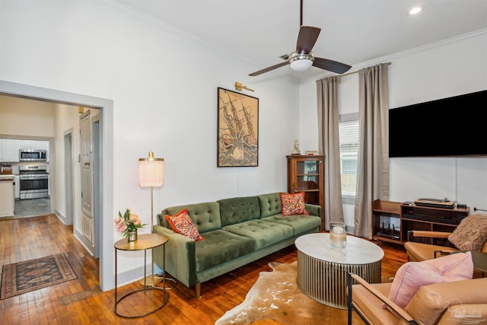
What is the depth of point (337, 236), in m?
2.705
